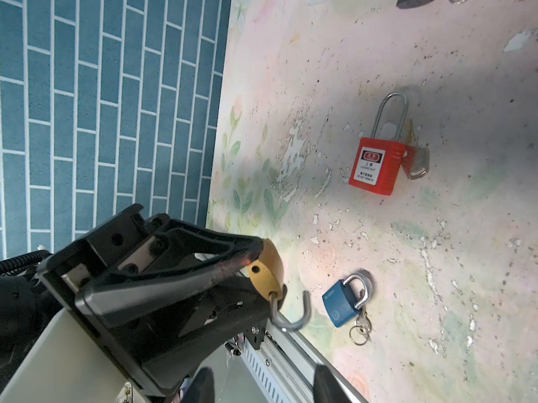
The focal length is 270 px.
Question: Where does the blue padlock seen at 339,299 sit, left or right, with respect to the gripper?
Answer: right

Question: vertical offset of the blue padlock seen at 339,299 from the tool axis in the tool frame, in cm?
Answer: down by 11.1 centimeters

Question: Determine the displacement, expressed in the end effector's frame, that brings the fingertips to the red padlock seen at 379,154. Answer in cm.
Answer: right by 11.3 centimeters / up by 3.0 centimeters / forward by 18.7 centimeters

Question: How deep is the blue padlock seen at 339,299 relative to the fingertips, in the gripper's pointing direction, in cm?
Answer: 16.5 centimeters

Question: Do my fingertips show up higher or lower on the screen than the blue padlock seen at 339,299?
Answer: lower

